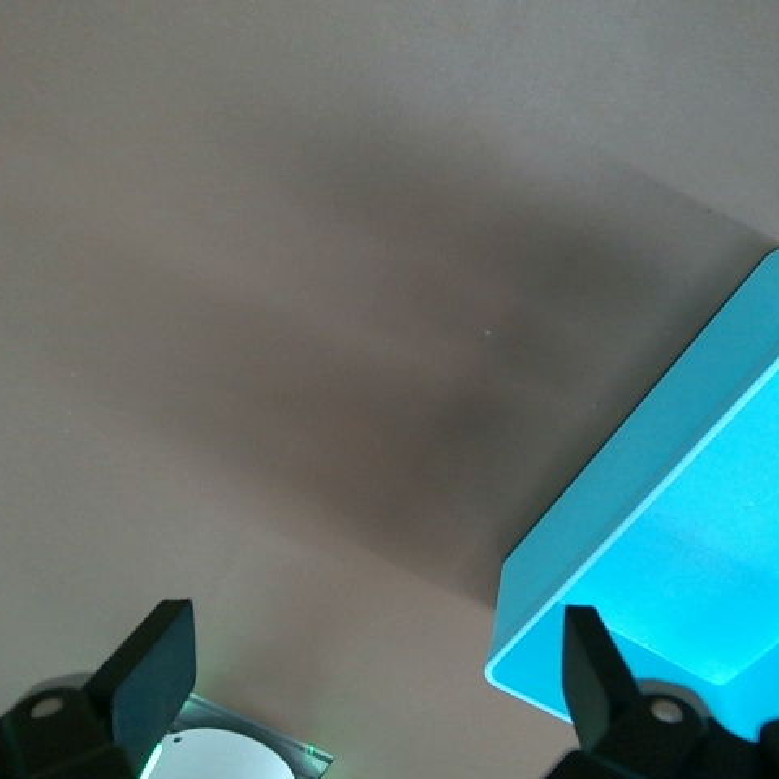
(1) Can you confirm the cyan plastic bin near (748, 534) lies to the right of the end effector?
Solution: Yes.
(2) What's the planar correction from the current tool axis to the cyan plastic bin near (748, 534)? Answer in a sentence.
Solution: Aligning the claw with the cyan plastic bin near (748, 534) in the tool frame takes 24.7 cm right and 7.7 cm down.
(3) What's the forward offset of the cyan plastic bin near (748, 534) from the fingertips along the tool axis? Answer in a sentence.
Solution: Depth-wise, along the approach, the cyan plastic bin near (748, 534) lies in front of the fingers by 27.9 cm.
